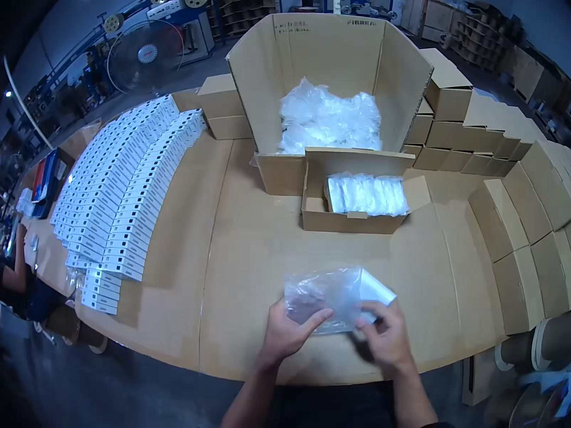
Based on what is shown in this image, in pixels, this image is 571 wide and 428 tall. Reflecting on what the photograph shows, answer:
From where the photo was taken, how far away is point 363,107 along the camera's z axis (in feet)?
1.783

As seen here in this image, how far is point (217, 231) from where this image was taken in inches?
21.05

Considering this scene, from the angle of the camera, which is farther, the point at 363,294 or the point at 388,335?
the point at 363,294

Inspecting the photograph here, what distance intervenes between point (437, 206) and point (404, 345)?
0.409 m

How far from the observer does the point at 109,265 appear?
1.379 feet

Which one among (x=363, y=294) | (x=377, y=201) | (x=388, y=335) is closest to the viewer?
(x=388, y=335)

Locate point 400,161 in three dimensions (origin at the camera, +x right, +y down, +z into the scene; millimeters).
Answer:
(235, -109, 400)

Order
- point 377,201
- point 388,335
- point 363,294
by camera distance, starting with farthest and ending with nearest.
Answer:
1. point 377,201
2. point 363,294
3. point 388,335

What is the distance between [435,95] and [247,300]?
24.06 inches

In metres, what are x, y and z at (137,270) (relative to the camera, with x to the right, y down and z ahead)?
(-0.397, 0.149, 0.476)

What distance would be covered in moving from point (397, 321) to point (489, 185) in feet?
1.549

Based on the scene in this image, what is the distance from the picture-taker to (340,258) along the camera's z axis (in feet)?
1.545

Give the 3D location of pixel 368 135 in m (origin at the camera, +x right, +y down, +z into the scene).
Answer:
(0.216, -0.210, 0.529)

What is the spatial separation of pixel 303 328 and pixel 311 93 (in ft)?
1.819

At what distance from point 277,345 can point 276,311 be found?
0.055 metres

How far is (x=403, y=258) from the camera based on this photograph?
44.9 cm

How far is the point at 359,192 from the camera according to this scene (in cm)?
43.1

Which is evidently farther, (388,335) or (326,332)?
(326,332)

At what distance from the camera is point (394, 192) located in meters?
0.422

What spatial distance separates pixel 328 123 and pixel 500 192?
1.805 feet

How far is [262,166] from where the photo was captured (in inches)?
18.49

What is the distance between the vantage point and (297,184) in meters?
0.483
